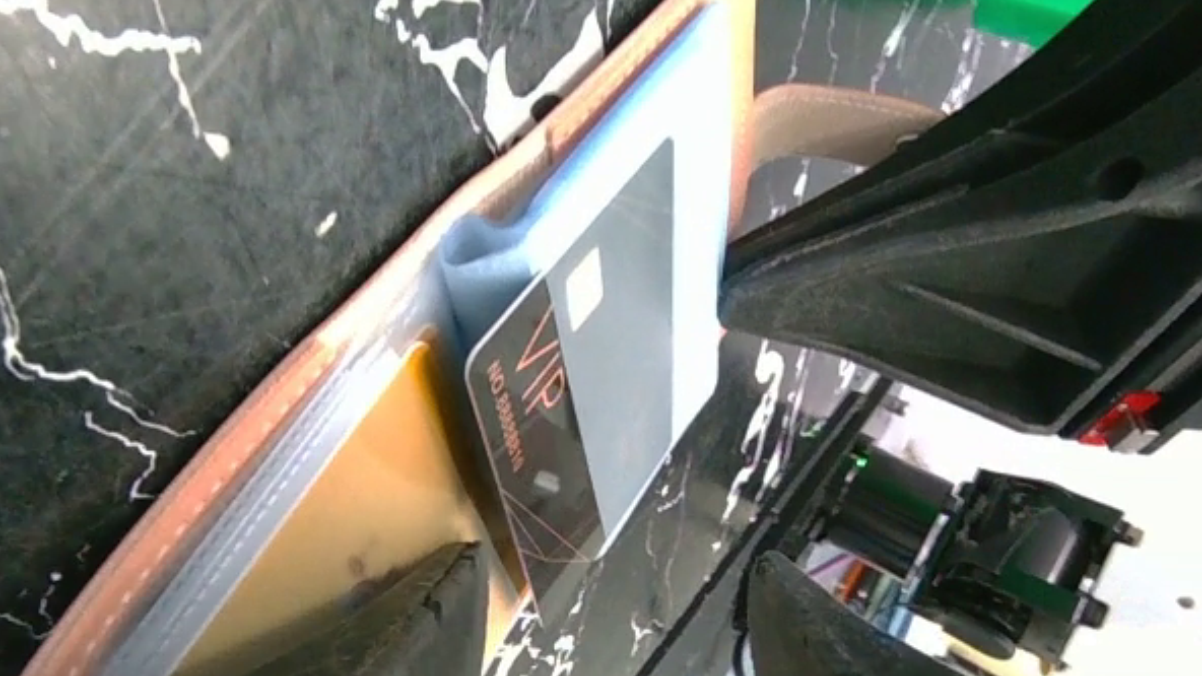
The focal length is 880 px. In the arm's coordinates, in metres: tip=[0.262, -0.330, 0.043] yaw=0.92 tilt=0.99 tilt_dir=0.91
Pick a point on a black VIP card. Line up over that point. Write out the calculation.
Black VIP card: pixel (545, 443)
Going straight down, the gripper lands at: (533, 519)
Offset right in the picture ≈ 0.004 m
Offset up in the picture ≈ 0.016 m
Picture right, in the arm's axes = (cos(yaw), sin(yaw)) = (cos(0.92), sin(0.92)) = (0.606, 0.796)
Picture up, in the arm's axes = (-sin(yaw), cos(yaw)) = (-0.796, 0.606)
Move = offset right × picture right + offset up × picture up = 0.004 × (0.606, 0.796) + 0.016 × (-0.796, 0.606) = (-0.010, 0.013) m
New position = tip + move = (0.262, -0.330) + (-0.010, 0.013) = (0.252, -0.317) m
Length of the move = √((-0.010)² + 0.013²) = 0.016 m
Lined up to begin with (within 0.02 m)? 0.016 < 0.02, so yes
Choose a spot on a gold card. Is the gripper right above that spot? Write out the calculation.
Gold card: pixel (338, 545)
Going straight down, the gripper lands at: (533, 519)
Offset right in the picture ≈ -0.033 m
Offset up in the picture ≈ 0.029 m, after correcting for the viewing angle (in raw pixels, the point is below the landing spot)
Picture right, in the arm's axes = (cos(yaw), sin(yaw)) = (cos(0.92), sin(0.92)) = (0.606, 0.796)
Picture up, in the arm's axes = (-sin(yaw), cos(yaw)) = (-0.796, 0.606)
Move = offset right × picture right + offset up × picture up = -0.033 × (0.606, 0.796) + 0.029 × (-0.796, 0.606) = (-0.043, -0.009) m
New position = tip + move = (0.262, -0.330) + (-0.043, -0.009) = (0.219, -0.339) m
Length of the move = √((-0.043)² + (-0.009)²) = 0.044 m
Lined up (within 0.02 m)? 0.044 ≥ 0.02, so no
